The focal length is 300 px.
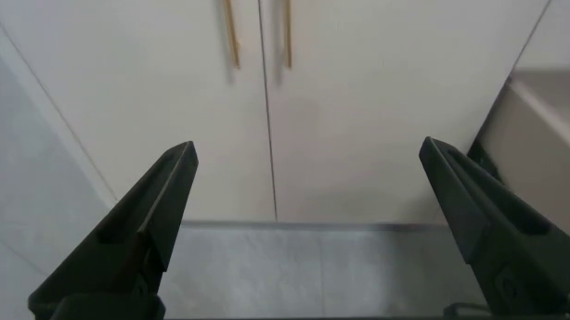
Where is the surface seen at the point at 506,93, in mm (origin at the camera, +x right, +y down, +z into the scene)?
(372, -113, 506)

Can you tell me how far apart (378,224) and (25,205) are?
28.43 inches

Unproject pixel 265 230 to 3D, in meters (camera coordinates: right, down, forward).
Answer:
(-0.054, 0.195, 0.843)

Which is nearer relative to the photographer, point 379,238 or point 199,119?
point 199,119

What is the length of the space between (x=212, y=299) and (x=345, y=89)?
0.56 metres

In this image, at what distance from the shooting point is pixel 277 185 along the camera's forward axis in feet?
2.18

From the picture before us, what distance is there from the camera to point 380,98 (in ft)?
1.67

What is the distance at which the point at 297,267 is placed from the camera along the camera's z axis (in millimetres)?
766

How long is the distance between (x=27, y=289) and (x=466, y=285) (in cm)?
91.8

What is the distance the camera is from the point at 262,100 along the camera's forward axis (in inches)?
20.27

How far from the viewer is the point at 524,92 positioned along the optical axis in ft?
1.59

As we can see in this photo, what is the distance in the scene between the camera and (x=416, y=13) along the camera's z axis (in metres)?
0.41

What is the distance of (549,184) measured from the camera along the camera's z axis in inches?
16.84

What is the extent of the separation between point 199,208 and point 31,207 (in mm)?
306

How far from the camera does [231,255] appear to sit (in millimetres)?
791

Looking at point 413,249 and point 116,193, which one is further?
point 413,249

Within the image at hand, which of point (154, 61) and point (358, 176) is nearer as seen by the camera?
point (154, 61)

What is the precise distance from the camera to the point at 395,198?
2.260ft

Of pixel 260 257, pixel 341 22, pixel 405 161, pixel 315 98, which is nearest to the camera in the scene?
pixel 341 22

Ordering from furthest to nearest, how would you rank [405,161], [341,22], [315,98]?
[405,161]
[315,98]
[341,22]

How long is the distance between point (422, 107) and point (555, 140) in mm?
186

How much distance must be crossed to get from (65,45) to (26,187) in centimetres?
25.5

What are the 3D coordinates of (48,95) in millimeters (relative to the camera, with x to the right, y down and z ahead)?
(-400, -110, 514)
